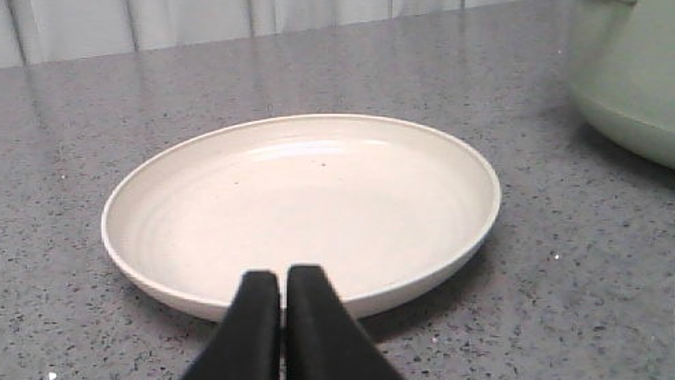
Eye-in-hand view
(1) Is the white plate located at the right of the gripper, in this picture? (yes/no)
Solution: Yes
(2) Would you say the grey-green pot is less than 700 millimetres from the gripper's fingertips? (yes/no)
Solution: Yes
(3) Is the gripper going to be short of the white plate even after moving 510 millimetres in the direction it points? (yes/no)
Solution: No
